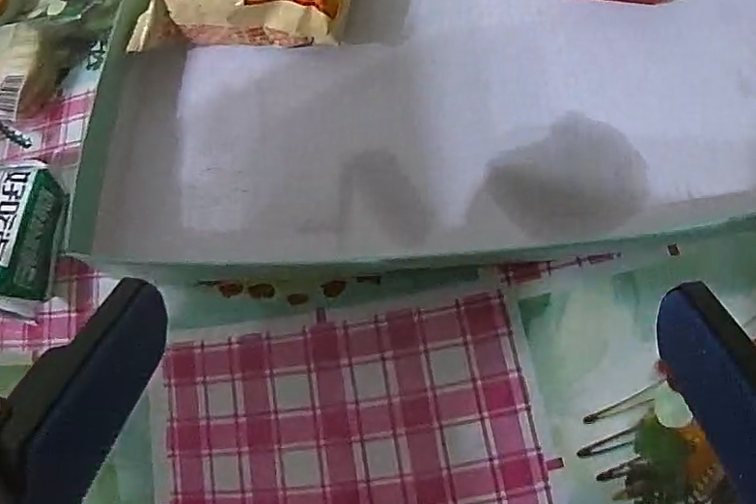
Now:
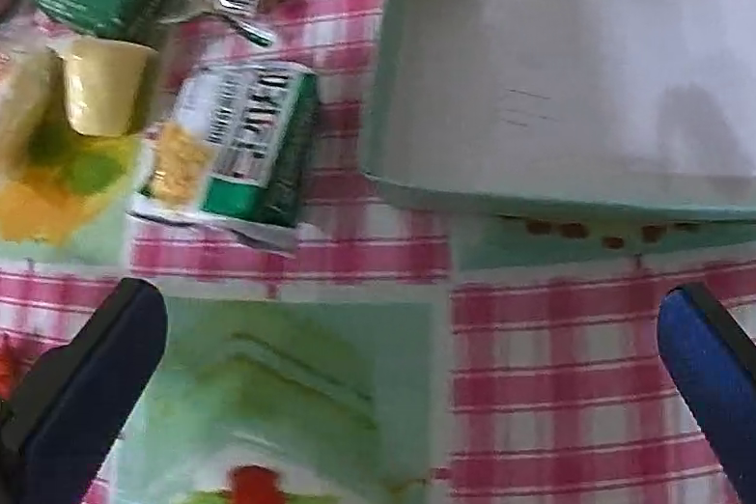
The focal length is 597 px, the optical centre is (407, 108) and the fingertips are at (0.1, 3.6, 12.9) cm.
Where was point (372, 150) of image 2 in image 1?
[81, 232]
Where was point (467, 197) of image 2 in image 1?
[162, 266]
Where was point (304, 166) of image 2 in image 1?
[49, 248]
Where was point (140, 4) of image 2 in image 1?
out of view
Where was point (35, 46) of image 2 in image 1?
out of view
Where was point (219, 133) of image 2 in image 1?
out of view
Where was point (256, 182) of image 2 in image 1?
[1, 263]
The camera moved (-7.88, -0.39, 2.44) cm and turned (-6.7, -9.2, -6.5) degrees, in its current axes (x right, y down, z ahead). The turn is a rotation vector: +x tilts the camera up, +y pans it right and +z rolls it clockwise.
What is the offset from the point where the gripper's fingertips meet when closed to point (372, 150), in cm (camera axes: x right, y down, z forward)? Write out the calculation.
In image 1: (81, 232)
Lens distortion: too large to triangulate
Depth ≈ 18.7 cm
Right of the camera = (x − centre x) × depth / focal length = (372 − 407) × 18.7 / 597 = -1.1 cm
Down from the camera = (y − centre y) × depth / focal length = (150 − 108) × 18.7 / 597 = 1.3 cm
From the fingertips = (right, down, depth) − fingertips = (-1.1, 1.3, 18.7) − (0.1, 3.6, 12.9) = (-1.2, -2.3, 5.8) cm
Between the fingers? no
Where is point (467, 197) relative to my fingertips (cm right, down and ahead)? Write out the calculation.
In image 1: (162, 266)
Lens distortion: too large to triangulate
Depth ≈ 17.2 cm
Right of the camera = (x − centre x) × depth / focal length = (467 − 407) × 17.2 / 597 = 1.7 cm
Down from the camera = (y − centre y) × depth / focal length = (197 − 108) × 17.2 / 597 = 2.6 cm
From the fingertips = (right, down, depth) − fingertips = (1.7, 2.6, 17.2) − (0.1, 3.6, 12.9) = (1.6, -1.0, 4.3) cm
Between the fingers? no
